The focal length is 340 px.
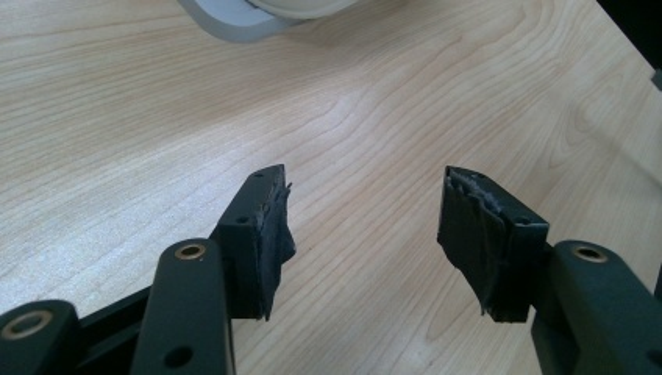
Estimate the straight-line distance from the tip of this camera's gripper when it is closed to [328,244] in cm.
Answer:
6.1

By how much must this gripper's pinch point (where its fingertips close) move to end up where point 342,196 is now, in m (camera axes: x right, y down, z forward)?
(-0.004, 0.002, 0.068)

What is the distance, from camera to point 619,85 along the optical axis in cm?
39.1

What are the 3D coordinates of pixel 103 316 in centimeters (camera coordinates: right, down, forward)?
(-4.3, 2.4, 6.4)

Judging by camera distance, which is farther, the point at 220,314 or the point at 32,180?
the point at 32,180

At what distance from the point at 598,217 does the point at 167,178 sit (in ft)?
1.034

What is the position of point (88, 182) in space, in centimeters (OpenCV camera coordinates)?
(-9.6, -0.2, 13.3)

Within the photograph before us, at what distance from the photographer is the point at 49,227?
122 millimetres

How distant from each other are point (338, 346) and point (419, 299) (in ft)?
0.169

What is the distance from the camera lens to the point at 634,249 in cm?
27.7

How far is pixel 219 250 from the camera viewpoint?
73 millimetres

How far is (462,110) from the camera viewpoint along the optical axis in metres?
0.250

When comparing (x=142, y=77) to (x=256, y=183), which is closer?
(x=256, y=183)

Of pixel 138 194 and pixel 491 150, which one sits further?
pixel 491 150

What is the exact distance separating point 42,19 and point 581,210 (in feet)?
1.175

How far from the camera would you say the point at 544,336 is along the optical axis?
0.230 ft

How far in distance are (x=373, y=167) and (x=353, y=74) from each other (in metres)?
0.066

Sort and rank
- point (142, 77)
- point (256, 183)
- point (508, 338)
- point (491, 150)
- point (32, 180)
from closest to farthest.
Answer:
1. point (256, 183)
2. point (32, 180)
3. point (142, 77)
4. point (508, 338)
5. point (491, 150)

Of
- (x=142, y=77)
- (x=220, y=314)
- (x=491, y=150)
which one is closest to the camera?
(x=220, y=314)

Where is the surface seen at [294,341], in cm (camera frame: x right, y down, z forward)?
(-1.6, 6.5, 14.3)

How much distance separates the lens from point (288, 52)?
201 millimetres

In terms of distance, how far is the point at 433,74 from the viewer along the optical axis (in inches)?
9.89

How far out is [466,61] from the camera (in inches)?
10.86

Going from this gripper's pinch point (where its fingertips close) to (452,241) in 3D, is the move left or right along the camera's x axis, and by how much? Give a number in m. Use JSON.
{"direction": "right", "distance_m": 0.024}

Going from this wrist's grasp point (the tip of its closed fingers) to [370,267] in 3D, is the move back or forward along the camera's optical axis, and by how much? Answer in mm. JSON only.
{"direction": "forward", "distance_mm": 59}

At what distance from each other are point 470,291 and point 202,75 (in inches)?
7.31

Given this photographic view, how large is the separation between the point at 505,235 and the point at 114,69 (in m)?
0.172
